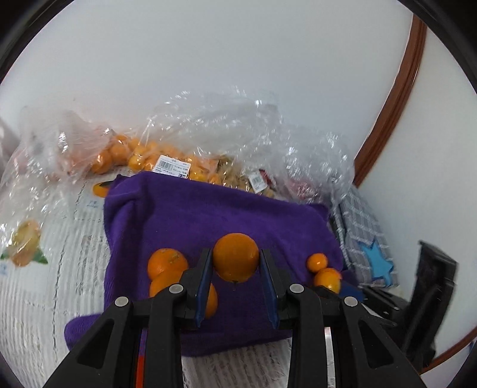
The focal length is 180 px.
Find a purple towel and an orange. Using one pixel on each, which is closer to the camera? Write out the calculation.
Purple towel: pixel (153, 212), depth ≈ 22.6 cm
Orange: pixel (235, 252), depth ≈ 10.7 cm
Comparison: 10.7 < 22.6
Closer to the camera: orange
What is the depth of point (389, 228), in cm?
47.4
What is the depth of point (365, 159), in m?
0.55
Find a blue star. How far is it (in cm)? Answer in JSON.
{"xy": [381, 268], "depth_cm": 31.7}
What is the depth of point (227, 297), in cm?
18.3
